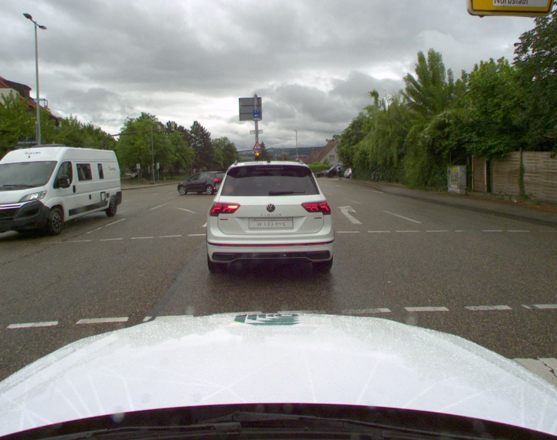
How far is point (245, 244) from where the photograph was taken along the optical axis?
5067mm

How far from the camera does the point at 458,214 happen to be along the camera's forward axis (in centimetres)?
1297

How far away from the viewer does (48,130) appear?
3376 centimetres

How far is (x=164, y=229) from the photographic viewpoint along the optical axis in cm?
1032

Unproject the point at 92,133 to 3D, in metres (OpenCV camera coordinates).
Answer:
(-31.46, -14.46, 63.03)

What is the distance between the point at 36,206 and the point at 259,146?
24.9 m

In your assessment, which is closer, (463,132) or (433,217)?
(433,217)

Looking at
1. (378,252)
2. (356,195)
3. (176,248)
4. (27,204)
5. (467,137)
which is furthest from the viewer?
(356,195)

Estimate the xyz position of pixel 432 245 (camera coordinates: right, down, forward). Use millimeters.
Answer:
(2951, 441, 7816)

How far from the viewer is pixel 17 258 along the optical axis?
732 cm

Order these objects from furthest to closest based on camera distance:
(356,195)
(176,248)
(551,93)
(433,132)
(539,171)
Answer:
1. (356,195)
2. (433,132)
3. (539,171)
4. (551,93)
5. (176,248)

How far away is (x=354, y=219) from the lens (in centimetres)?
1159

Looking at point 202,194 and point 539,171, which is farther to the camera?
point 202,194

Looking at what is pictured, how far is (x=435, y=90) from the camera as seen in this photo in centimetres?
2084

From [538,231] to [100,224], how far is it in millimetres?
11860

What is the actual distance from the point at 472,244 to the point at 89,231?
9.24m

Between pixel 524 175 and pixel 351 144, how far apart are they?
103ft

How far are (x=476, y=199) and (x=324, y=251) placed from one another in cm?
1384

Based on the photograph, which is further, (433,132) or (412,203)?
(433,132)

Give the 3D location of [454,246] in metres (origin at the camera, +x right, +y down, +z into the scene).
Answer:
(3.35, 0.45, 7.78)

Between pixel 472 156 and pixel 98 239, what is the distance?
16.9 m

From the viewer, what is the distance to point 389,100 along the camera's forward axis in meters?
32.1

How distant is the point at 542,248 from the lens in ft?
25.2
